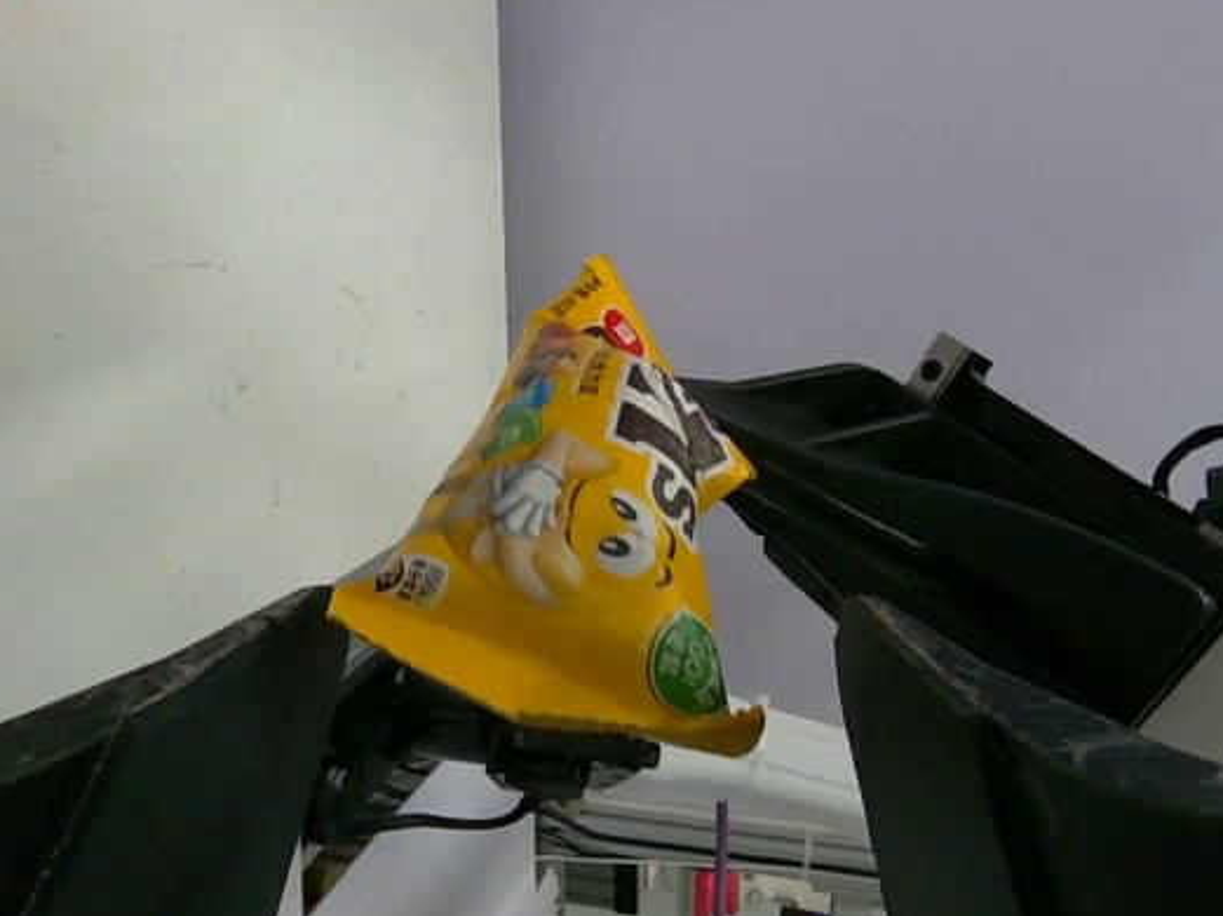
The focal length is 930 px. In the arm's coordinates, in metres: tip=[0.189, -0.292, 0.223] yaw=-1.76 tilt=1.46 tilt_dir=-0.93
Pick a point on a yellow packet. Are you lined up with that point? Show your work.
Yellow packet: pixel (545, 586)
Going straight down, the gripper lands at: (585, 610)
Error right in the image ≈ -0.021 m
Error up in the image ≈ 0.007 m
Image right, in the arm's axes = (cos(yaw), sin(yaw)) = (cos(-1.76), sin(-1.76)) = (-0.188, -0.982)
Image up, in the arm's axes = (-sin(yaw), cos(yaw)) = (0.982, -0.188)
Move = error right × image right + error up × image up = -0.021 × (-0.188, -0.982) + 0.007 × (0.982, -0.188) = (0.011, 0.019) m
New position = tip + move = (0.189, -0.292) + (0.011, 0.019) = (0.200, -0.273) m
Length of the move = √(0.011² + 0.019²) = 0.022 m
Lined up (within 0.02 m)? 0.022 ≥ 0.02, so no
